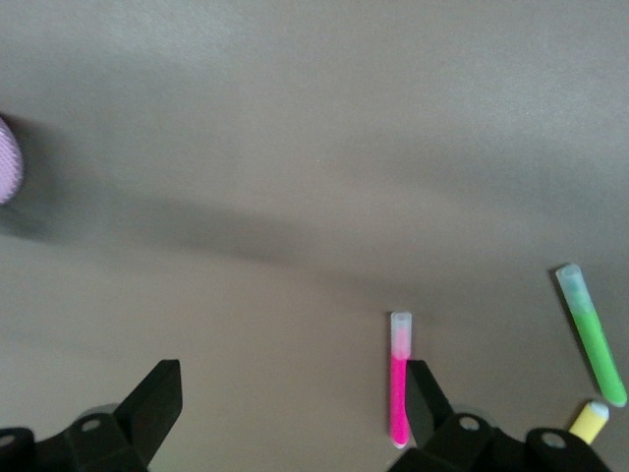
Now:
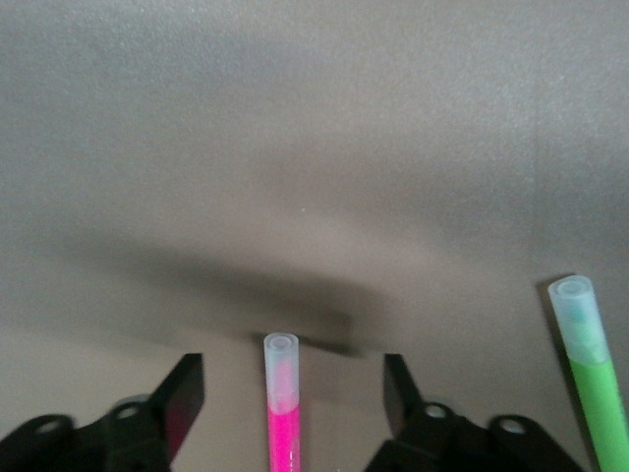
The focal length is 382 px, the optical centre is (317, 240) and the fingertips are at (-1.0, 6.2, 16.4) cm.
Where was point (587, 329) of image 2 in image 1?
[579, 294]
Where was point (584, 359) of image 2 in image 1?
[579, 311]
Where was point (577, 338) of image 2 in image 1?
[574, 299]
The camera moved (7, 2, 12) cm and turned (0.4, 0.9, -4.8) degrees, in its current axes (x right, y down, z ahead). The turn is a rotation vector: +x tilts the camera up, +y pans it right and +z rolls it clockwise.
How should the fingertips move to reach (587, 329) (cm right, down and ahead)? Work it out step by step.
Same point in image 1: (579, 294)
Lens distortion: small, but the shift is too small to rely on once the turn is undone
Estimated depth ~ 15.5 cm
Right of the camera ~ 11.1 cm
Down from the camera ~ 3.7 cm
From the fingertips = (right, down, depth) - fingertips = (11.1, 3.7, 15.5) - (-1.0, 6.2, 16.4) = (12.1, -2.5, -0.9) cm
Between the fingers? no
